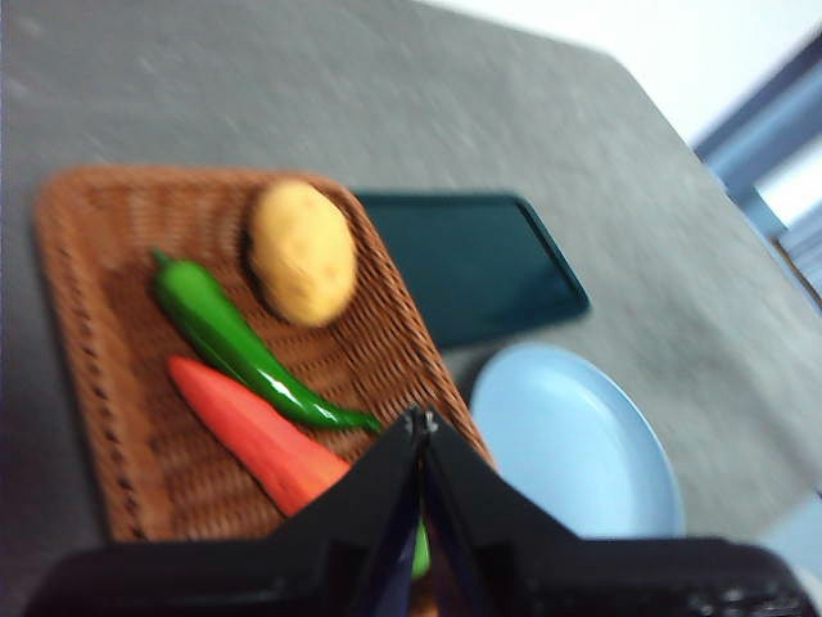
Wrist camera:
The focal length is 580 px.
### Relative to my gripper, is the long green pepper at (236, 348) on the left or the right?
Left, I think.

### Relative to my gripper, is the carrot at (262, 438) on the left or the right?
Left, I think.

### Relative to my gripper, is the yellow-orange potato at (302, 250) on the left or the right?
Left, I think.

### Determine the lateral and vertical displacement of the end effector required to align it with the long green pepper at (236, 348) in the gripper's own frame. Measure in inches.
It's 4.1 inches to the left and 2.6 inches down in the gripper's frame.

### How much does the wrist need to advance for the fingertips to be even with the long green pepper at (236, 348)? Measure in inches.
The long green pepper at (236, 348): 7.4 inches.

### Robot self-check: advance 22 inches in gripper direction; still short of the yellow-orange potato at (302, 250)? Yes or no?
No.

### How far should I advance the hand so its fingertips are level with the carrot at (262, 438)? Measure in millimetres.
Still 146 millimetres.

